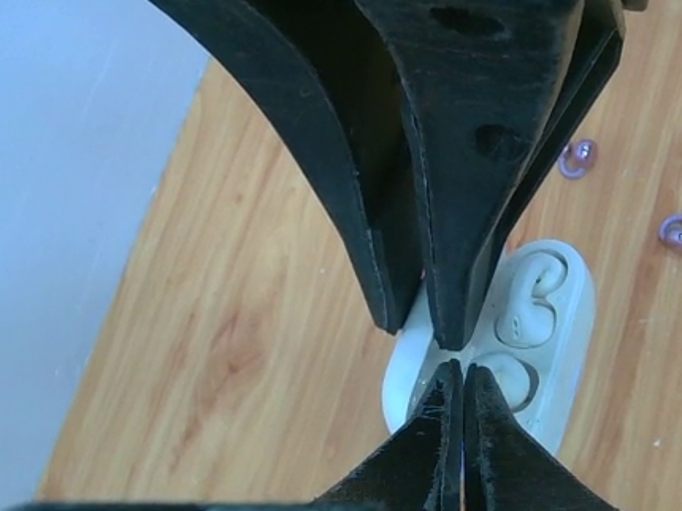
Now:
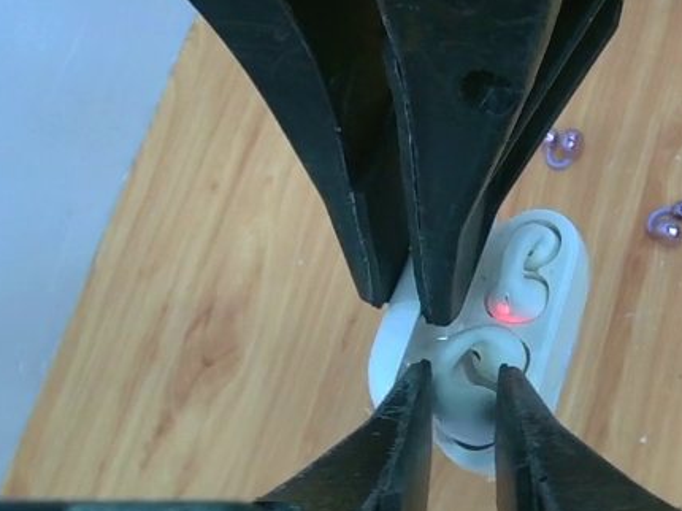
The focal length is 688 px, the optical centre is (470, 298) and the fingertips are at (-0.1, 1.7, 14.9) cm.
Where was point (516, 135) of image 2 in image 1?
[524, 176]
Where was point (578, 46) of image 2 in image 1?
[582, 86]
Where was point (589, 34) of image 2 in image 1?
[592, 74]
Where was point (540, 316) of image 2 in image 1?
[547, 340]
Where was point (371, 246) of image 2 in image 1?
[387, 278]
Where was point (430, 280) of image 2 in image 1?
[443, 309]
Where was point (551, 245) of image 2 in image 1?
[557, 272]
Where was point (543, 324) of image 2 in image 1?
[550, 348]
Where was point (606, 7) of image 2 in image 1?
[608, 48]
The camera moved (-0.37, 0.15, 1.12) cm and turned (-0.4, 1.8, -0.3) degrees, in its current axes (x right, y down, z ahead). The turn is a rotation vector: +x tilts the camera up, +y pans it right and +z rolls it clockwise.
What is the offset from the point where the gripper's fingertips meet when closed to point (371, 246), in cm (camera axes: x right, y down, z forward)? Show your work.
Same point in image 1: (387, 278)
Lens distortion: too large to triangulate
Depth by eye ≈ 13.5 cm
Right of the camera = (x − centre x) × depth ÷ focal length = (371 − 470) × 13.5 ÷ 688 = -1.9 cm
Down from the camera = (y − centre y) × depth ÷ focal length = (246 − 298) × 13.5 ÷ 688 = -1.0 cm
Offset = (right, down, depth) − fingertips = (-1.9, -1.0, 13.5) − (-0.1, 1.7, 14.9) = (-1.8, -2.7, -1.4) cm
Is that point where the fingertips would close? no
